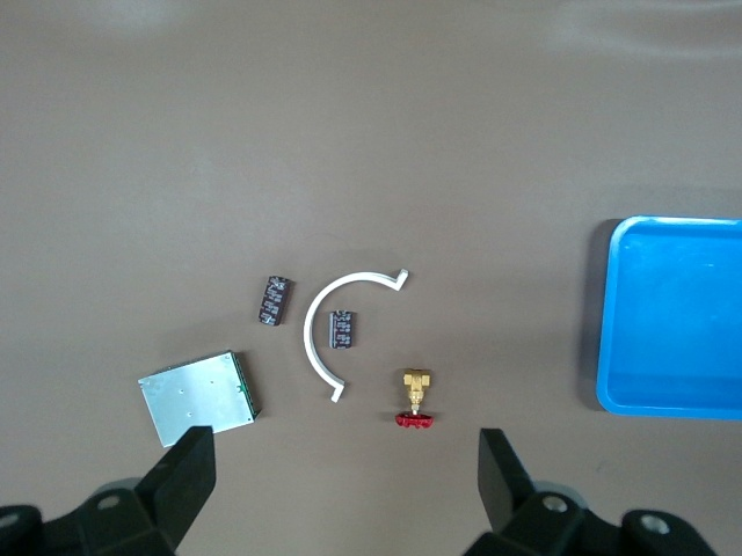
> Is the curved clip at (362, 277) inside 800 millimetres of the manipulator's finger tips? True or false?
True.
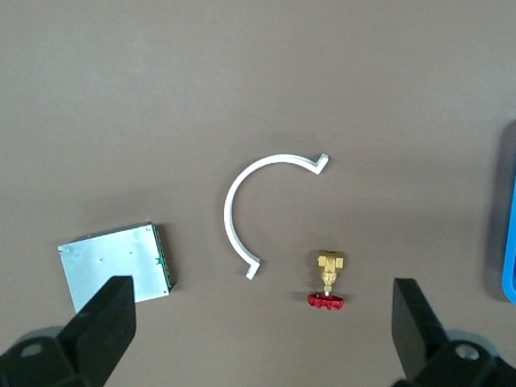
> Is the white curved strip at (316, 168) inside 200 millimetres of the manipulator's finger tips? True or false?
False.
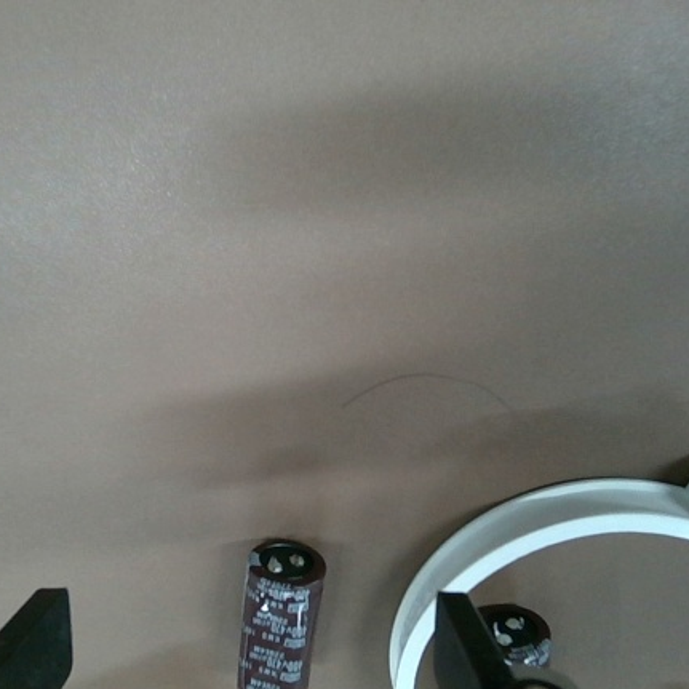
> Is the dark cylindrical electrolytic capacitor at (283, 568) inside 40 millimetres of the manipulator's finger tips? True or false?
False.
